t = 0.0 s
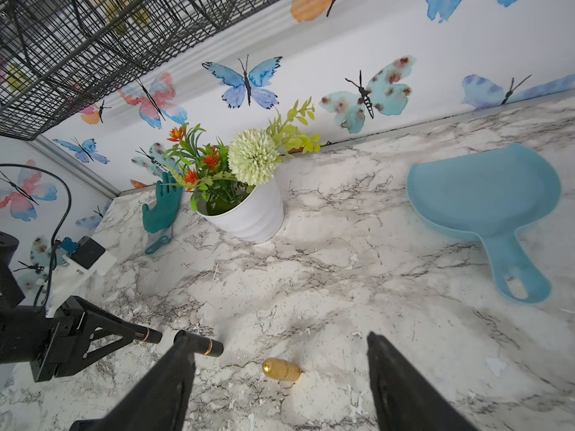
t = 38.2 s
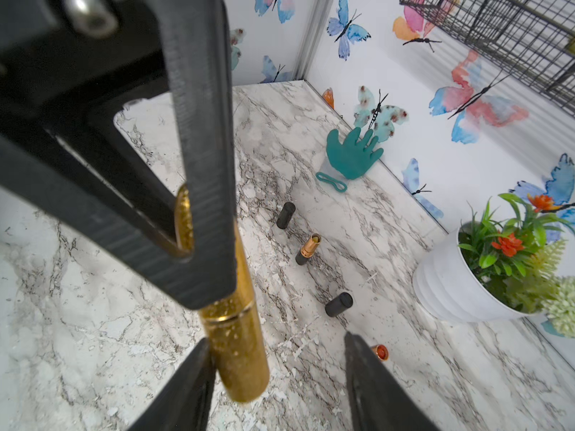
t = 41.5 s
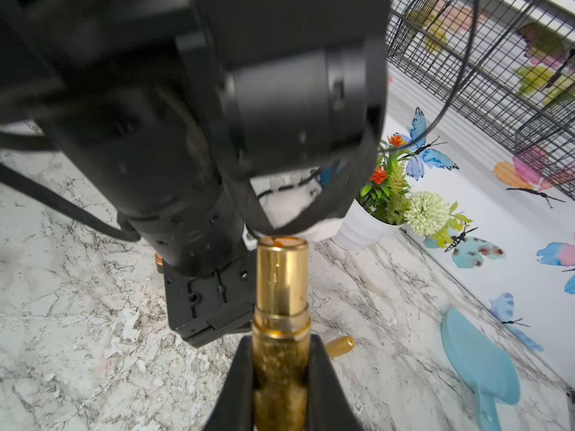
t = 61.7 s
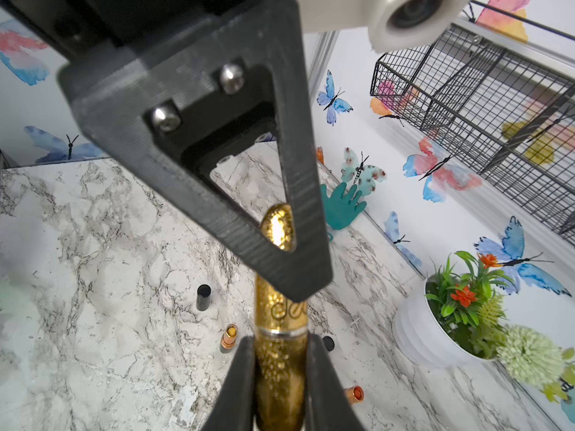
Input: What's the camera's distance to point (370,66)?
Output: 0.611 m
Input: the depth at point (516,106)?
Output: 0.414 m
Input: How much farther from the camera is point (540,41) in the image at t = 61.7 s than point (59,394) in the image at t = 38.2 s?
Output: 0.162 m
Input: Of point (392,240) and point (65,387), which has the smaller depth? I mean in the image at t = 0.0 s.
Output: point (392,240)
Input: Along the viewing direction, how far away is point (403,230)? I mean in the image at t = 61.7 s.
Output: 0.635 m
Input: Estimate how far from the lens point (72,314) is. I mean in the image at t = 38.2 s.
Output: 0.258 m
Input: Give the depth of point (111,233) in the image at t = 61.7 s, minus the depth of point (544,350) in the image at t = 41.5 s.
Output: -0.150 m
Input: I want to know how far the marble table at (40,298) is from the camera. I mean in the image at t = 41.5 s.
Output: 0.263 m
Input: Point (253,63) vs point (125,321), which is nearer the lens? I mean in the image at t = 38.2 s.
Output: point (125,321)
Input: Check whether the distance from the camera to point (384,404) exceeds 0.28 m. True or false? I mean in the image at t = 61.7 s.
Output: true
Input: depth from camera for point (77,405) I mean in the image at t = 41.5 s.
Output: 0.232 m
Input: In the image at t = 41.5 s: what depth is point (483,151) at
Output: 0.477 m
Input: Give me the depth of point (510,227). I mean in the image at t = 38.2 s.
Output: 0.311 m
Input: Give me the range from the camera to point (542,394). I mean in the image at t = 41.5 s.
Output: 0.483 m
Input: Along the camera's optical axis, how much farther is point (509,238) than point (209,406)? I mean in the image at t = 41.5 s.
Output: 0.234 m
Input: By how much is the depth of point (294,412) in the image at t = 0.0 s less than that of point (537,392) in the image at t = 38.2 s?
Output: 0.115 m
